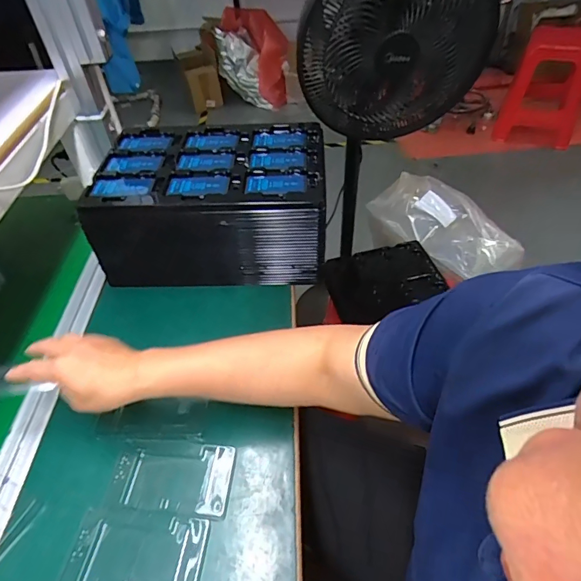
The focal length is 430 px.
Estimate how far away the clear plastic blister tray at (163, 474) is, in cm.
46.0
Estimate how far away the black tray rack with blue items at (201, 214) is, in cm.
67.0
